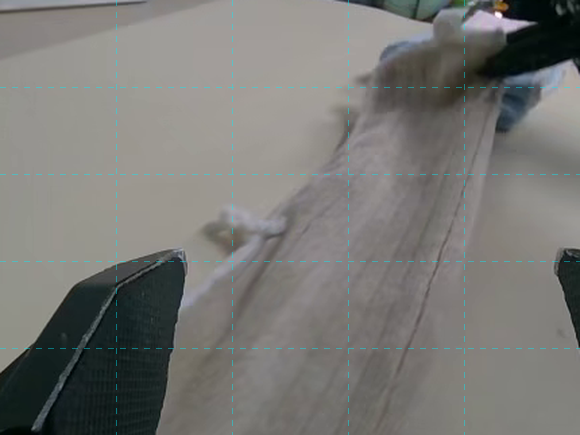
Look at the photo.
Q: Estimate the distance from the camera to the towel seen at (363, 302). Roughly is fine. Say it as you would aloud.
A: two hundred twenty-seven millimetres
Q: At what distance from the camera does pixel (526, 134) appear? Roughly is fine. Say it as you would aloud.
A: four hundred thirty-five millimetres
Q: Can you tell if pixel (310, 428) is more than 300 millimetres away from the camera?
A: no
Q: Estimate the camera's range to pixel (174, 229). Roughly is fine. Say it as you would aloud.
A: two hundred sixty-nine millimetres
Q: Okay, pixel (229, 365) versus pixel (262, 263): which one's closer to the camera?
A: pixel (229, 365)
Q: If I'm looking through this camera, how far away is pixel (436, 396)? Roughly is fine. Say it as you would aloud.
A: one hundred ninety-three millimetres
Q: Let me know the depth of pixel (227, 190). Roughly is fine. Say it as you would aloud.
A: three hundred five millimetres
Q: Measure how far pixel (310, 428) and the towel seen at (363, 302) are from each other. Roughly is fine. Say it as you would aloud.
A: sixty-eight millimetres
